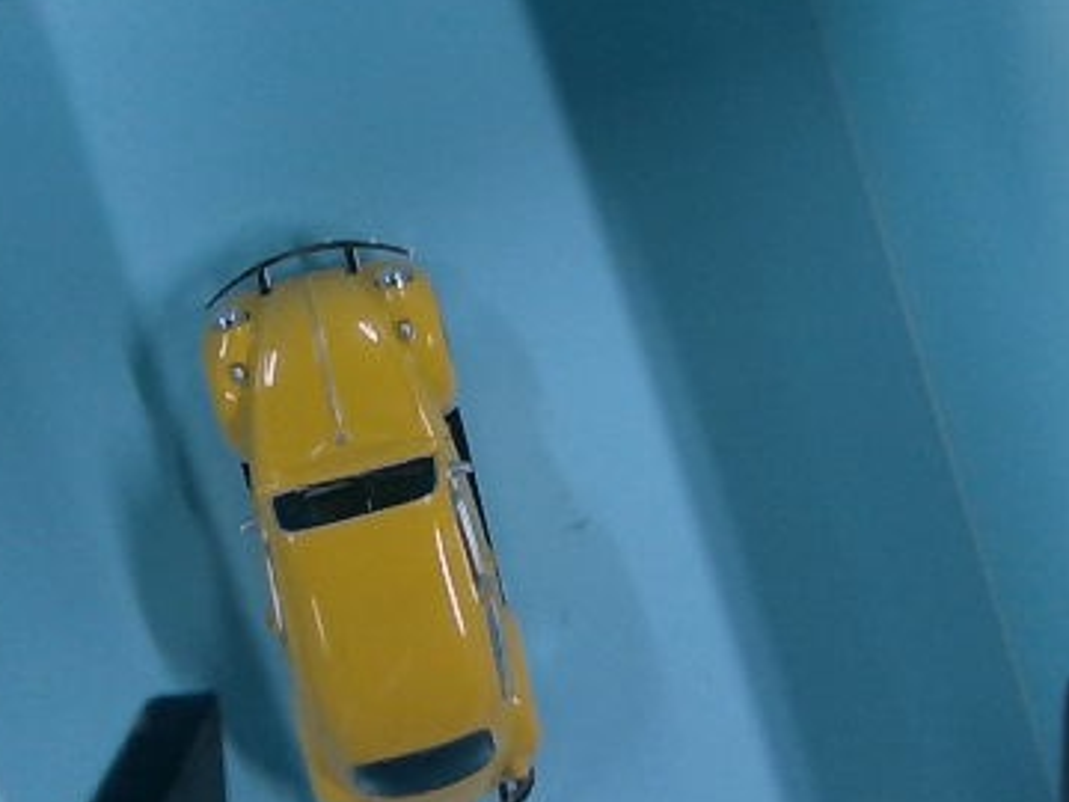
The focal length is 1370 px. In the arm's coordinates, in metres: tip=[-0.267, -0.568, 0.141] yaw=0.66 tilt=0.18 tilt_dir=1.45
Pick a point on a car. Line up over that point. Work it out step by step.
Car: at (325, 346)
Spot straight below the gripper: (513, 516)
Error right in the picture ≈ -0.038 m
Error up in the picture ≈ 0.039 m
Picture right, in the arm's axes = (cos(yaw), sin(yaw)) = (cos(0.66), sin(0.66)) = (0.790, 0.613)
Picture up, in the arm's axes = (-sin(yaw), cos(yaw)) = (-0.613, 0.790)
Move = error right × picture right + error up × picture up = -0.038 × (0.790, 0.613) + 0.039 × (-0.613, 0.790) = (-0.054, 0.008) m
Target = tip + move = (-0.267, -0.568) + (-0.054, 0.008) = (-0.321, -0.560) m
Distance to move = √((-0.054)² + 0.008²) = 0.055 m
Already lined up (within 0.02 m)? 0.055 ≥ 0.02, so no
